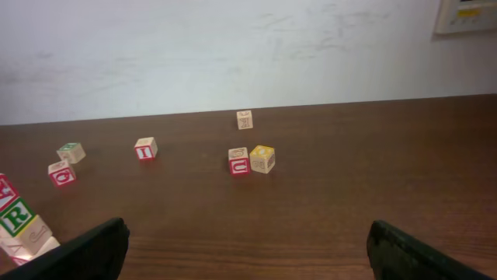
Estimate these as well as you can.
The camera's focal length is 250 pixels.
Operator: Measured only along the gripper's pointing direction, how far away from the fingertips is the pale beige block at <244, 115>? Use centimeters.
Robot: About 42.9 cm.
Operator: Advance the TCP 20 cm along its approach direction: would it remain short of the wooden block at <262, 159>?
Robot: Yes.
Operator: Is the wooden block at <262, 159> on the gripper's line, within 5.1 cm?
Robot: No.
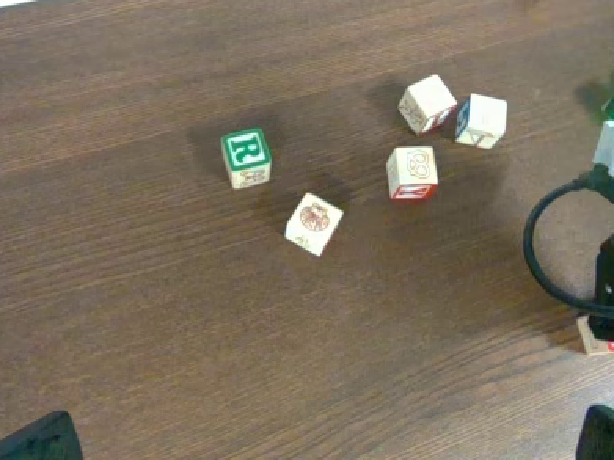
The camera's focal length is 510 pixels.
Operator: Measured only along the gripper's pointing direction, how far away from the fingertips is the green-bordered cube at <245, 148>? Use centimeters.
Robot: About 29.3 cm.
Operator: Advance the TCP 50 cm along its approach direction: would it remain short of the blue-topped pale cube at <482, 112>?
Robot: No.
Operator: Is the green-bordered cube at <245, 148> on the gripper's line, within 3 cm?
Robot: No.
